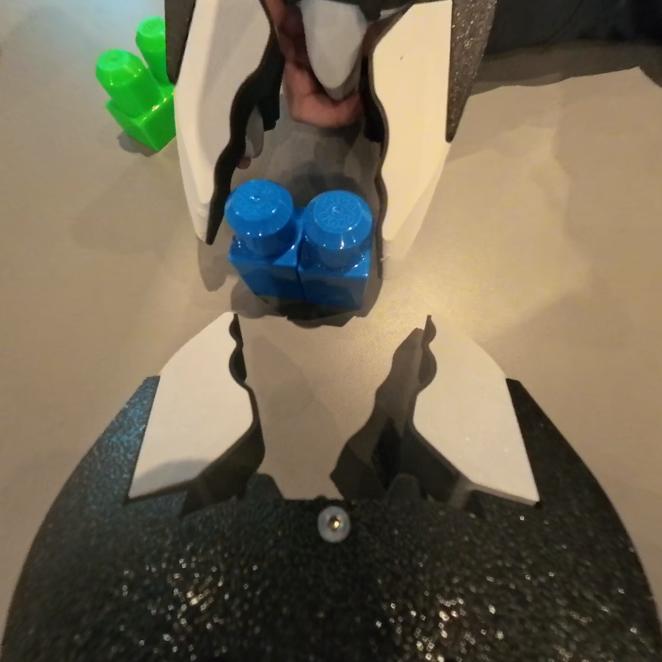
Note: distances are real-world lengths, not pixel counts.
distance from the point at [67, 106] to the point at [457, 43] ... 0.27 m
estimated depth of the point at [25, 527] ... 0.13 m
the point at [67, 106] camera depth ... 0.20 m
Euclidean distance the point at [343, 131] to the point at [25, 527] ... 0.28 m
